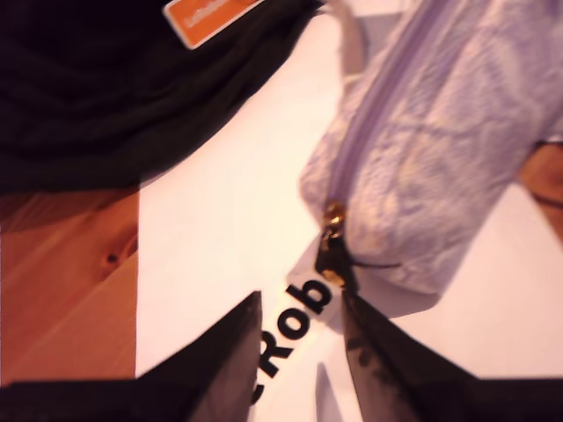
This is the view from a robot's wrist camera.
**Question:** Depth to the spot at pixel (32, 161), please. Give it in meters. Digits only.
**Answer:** 0.228

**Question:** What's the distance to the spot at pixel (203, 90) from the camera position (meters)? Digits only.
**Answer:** 0.260

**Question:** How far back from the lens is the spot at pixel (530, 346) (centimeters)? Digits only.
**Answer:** 16.8

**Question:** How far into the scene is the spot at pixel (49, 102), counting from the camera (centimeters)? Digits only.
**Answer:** 23.1

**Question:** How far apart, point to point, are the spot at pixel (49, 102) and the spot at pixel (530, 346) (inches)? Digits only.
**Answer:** 10.9

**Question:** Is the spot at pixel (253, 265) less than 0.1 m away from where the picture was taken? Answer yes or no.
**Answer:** No

